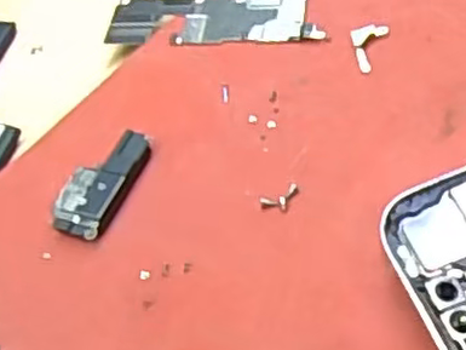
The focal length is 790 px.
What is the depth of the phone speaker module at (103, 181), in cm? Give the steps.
Opposite edges: (132, 130), (68, 234)
Real size ≈ 3.5 cm
Apparent size = √((132 − 68)² + (234 − 130)²) = 122 px
Depth = focal length × real size ÷ apparent size = 790 × 3.5 ÷ 122 = 22.7 cm
